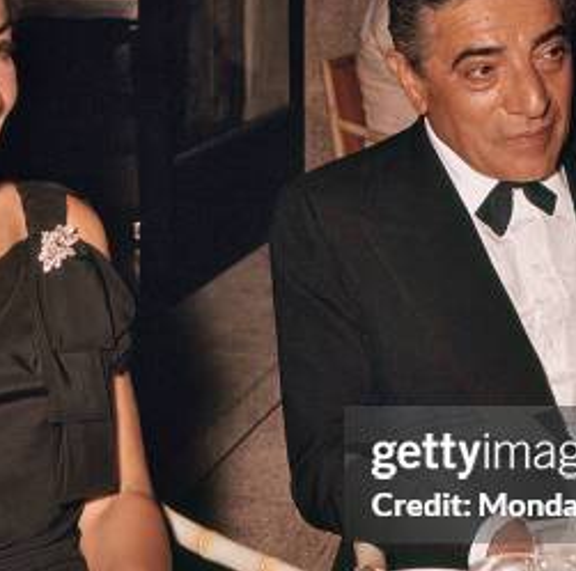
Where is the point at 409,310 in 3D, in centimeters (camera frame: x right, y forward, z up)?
(18, 230, -4)

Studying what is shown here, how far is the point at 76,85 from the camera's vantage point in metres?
7.41

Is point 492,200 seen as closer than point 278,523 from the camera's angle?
Yes

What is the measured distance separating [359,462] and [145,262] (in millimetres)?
3101

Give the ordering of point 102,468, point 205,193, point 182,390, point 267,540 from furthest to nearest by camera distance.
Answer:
point 205,193 → point 182,390 → point 267,540 → point 102,468

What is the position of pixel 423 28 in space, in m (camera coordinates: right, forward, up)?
(0.19, 2.21, 0.36)

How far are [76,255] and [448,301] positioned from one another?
546 mm

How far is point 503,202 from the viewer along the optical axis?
2.31 meters

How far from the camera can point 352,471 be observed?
7.41ft

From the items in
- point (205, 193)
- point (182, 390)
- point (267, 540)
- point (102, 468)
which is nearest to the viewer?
point (102, 468)

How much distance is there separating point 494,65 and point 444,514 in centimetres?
68

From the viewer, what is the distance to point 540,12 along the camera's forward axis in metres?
2.17

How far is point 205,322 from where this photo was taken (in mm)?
5334

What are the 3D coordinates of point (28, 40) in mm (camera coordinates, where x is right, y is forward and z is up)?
(-1250, 7456, 1184)

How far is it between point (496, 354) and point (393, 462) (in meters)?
0.22

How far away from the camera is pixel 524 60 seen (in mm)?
2175

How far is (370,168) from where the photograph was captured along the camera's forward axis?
2.35 metres

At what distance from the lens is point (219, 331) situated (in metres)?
5.23

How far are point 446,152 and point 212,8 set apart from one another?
363cm

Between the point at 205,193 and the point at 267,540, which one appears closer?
the point at 267,540

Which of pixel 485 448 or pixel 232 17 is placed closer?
pixel 485 448

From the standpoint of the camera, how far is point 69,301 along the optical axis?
2.16 meters

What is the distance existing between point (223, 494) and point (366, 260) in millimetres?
1808
